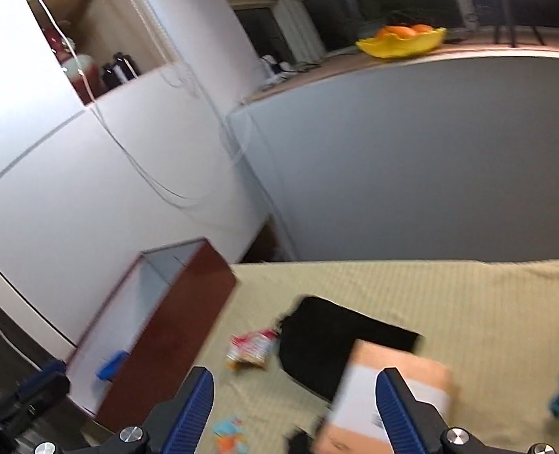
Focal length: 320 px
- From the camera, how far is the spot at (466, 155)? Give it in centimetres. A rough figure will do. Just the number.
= 58
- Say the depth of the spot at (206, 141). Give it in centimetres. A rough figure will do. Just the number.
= 75
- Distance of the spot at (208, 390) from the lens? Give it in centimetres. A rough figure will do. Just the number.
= 10
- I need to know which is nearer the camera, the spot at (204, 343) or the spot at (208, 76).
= spot at (204, 343)
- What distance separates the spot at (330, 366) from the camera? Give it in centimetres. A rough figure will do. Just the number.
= 29
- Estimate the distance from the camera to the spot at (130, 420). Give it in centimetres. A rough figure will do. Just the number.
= 30
